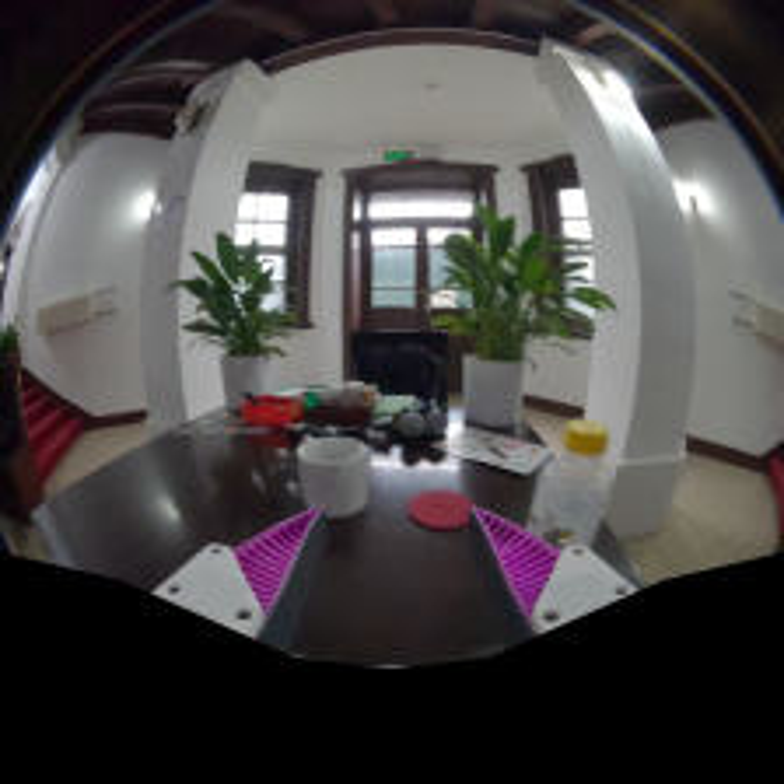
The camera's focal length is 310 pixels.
Query: Confirm or deny: the white cup at x=334, y=474 is wider than 20 centimeters.
(A) No (B) Yes
Result: (A) No
Query: depth of the dark table at x=386, y=589
(A) 54 centimeters (B) 25 centimeters (C) 11 centimeters
Result: (B) 25 centimeters
Query: I'm wondering how far the white cup at x=334, y=474 is from the yellow cap at x=586, y=439.
(A) 59 centimeters (B) 12 centimeters (C) 27 centimeters (D) 6 centimeters
Result: (C) 27 centimeters
